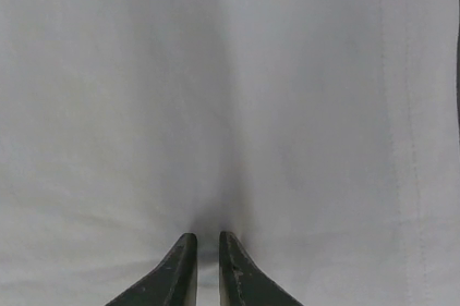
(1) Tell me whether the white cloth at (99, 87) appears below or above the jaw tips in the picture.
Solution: above
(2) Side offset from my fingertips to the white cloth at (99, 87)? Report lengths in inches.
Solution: 1.3 left
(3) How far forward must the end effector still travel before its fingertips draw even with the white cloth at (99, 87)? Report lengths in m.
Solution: 0.027
